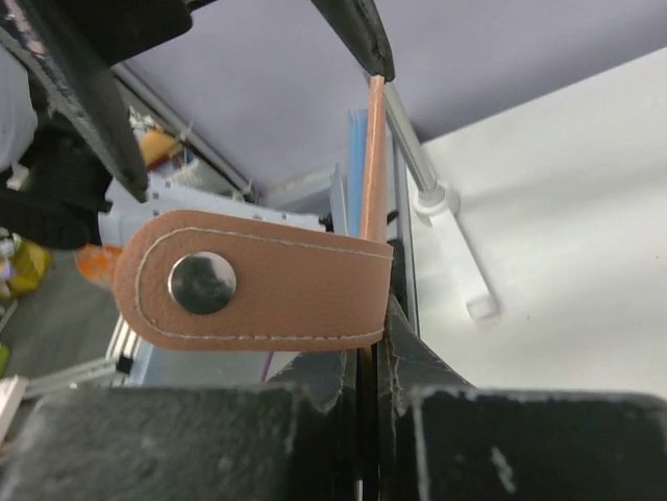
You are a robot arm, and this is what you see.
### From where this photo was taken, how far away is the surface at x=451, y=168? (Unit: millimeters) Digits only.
621

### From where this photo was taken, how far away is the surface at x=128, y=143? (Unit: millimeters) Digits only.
140

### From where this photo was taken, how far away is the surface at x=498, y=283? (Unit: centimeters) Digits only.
48.8

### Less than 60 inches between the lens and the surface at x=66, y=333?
No

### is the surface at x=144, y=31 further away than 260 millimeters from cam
No

